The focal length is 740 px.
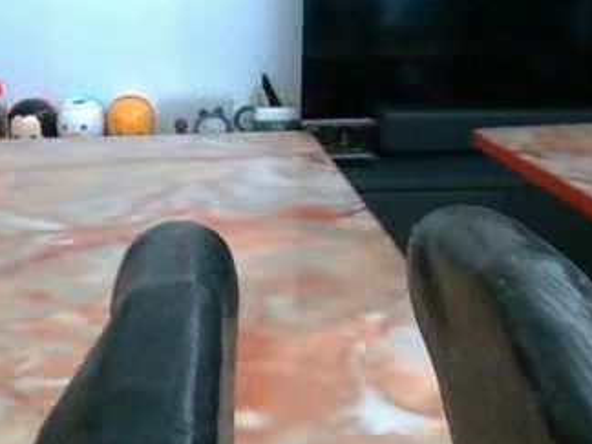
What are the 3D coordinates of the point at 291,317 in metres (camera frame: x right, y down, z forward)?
(-0.004, 0.058, 0.443)

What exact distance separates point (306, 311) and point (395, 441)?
0.462ft

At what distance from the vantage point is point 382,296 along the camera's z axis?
0.475 meters

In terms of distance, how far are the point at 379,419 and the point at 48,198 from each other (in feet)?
1.494

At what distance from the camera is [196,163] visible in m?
0.819

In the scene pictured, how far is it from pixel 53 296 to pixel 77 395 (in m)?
0.424

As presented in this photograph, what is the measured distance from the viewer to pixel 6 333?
41.7 cm

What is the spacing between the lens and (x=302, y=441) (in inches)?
12.67

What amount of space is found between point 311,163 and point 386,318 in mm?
397

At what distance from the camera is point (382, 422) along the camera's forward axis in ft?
1.107

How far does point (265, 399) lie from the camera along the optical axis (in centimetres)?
35.4

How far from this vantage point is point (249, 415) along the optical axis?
34.0 cm

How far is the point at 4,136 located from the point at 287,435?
1281 millimetres

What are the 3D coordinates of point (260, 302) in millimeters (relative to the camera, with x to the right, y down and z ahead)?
(-24, 52, 463)

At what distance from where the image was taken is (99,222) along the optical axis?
61.4 cm

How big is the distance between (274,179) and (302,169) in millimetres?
51

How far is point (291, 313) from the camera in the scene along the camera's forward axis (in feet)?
1.473

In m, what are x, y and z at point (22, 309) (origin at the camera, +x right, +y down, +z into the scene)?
(-0.175, 0.056, 0.449)
